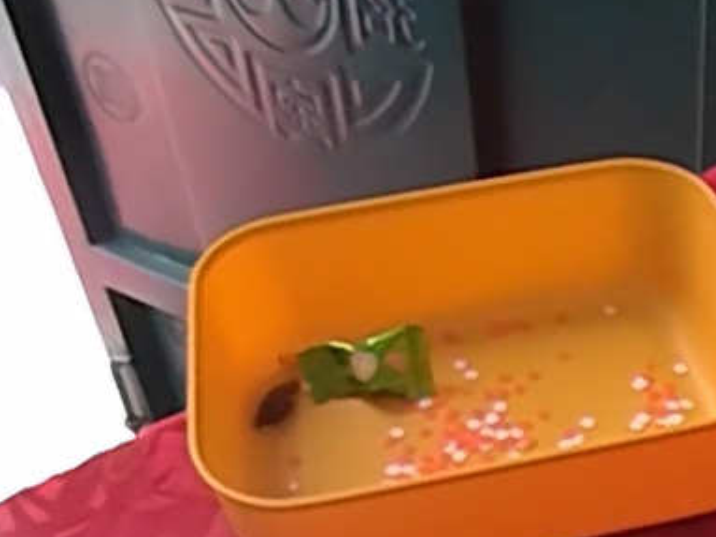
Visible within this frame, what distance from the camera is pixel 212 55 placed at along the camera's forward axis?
97.3cm

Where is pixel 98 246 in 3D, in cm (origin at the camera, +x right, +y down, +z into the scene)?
(-26.7, -2.4, 128.7)

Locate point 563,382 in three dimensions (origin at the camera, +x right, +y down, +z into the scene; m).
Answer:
(0.077, 0.043, 0.449)

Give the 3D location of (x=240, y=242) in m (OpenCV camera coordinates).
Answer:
(-0.043, -0.010, 0.454)

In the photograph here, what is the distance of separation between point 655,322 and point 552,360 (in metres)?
0.04

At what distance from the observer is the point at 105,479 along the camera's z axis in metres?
0.45

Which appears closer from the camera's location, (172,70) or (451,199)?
(451,199)

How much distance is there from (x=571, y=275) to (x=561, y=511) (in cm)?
12.9

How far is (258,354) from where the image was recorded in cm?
47.3

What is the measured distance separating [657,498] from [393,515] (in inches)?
3.31

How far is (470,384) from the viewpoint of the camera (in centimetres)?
45.2

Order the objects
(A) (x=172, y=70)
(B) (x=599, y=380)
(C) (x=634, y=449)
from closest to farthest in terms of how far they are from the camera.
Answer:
(C) (x=634, y=449), (B) (x=599, y=380), (A) (x=172, y=70)

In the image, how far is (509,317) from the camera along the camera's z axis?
48.1 cm

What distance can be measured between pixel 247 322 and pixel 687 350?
16.7cm

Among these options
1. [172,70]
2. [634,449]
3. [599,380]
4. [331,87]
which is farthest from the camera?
[172,70]

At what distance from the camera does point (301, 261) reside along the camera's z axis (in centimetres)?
46.6

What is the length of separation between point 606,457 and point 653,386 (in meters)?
0.10

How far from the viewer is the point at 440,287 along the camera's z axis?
1.568 feet

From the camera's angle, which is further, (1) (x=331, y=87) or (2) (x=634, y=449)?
(1) (x=331, y=87)

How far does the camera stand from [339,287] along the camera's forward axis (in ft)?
1.56

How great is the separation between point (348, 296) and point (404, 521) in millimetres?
133

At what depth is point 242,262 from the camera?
17.95 inches

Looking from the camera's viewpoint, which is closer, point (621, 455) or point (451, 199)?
point (621, 455)
